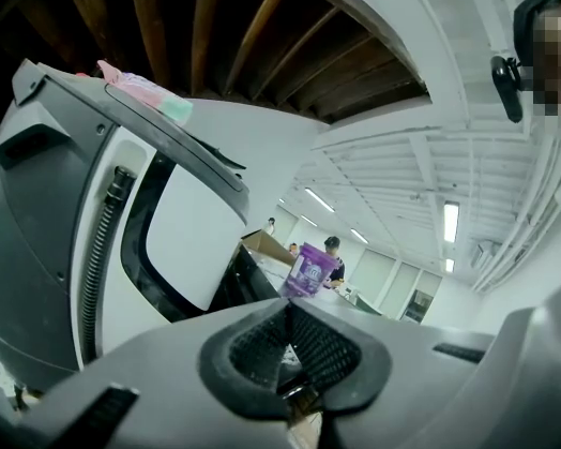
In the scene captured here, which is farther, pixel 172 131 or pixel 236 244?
pixel 236 244

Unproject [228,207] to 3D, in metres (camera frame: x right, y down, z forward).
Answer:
(-0.112, -0.037, 0.339)

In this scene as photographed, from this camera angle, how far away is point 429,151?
1303 mm

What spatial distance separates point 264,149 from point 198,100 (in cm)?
79.8

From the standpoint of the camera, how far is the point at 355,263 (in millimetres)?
5398

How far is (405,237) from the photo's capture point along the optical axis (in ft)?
12.112

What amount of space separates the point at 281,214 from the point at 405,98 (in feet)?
16.032

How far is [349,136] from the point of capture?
166.4cm

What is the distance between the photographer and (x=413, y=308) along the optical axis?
3906 millimetres

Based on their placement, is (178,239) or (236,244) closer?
(178,239)

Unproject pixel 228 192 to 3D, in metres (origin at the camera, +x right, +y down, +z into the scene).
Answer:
(-0.114, -0.070, 0.340)

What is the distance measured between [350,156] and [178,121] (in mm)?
2593

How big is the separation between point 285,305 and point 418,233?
14.403 ft

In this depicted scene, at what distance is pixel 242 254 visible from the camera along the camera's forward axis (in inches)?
28.30

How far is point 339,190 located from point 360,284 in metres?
3.781

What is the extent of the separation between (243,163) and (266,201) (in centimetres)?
49.3

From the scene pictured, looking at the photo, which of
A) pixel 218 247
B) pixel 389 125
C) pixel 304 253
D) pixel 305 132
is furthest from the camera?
pixel 305 132

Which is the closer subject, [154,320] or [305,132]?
[154,320]

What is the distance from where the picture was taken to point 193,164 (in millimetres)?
266

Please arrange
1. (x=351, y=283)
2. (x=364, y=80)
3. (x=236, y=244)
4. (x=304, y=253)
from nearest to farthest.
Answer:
(x=236, y=244)
(x=304, y=253)
(x=364, y=80)
(x=351, y=283)

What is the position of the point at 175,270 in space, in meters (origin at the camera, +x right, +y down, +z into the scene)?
(-0.214, 0.094, 0.292)

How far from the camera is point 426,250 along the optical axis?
11.468 ft

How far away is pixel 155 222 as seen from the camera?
24.1 cm
